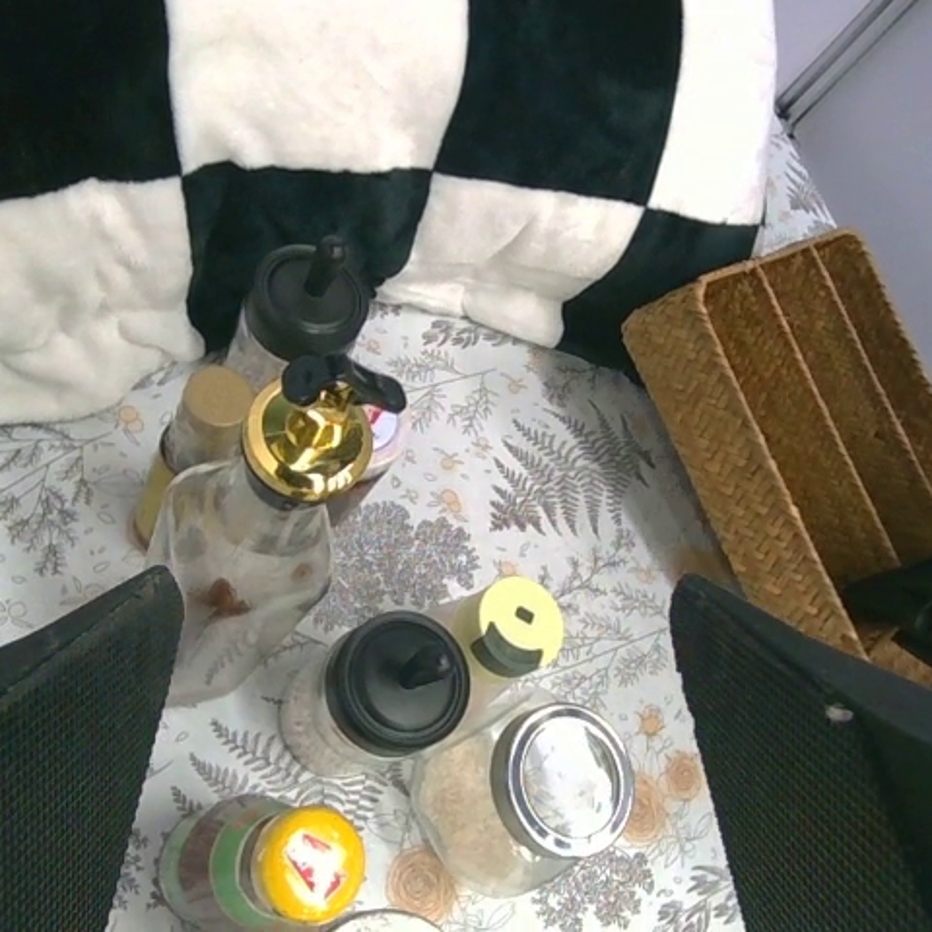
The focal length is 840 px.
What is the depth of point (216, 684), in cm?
38.8
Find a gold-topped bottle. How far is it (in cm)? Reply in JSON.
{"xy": [243, 529], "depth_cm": 24.8}
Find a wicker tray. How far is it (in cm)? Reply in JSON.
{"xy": [814, 441], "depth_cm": 59.0}
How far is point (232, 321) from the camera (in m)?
0.500
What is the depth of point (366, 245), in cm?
49.8
